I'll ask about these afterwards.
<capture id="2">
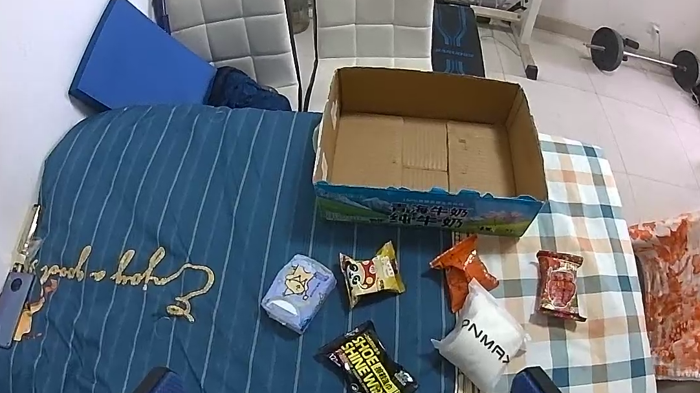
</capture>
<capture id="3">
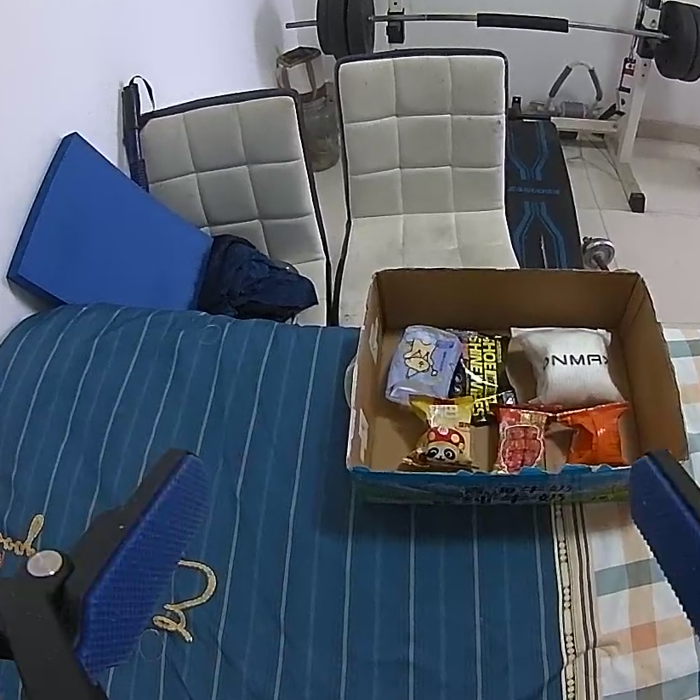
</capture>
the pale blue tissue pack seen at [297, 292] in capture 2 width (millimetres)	75
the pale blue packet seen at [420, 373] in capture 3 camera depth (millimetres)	592
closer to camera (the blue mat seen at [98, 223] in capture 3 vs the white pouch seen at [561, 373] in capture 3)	white pouch
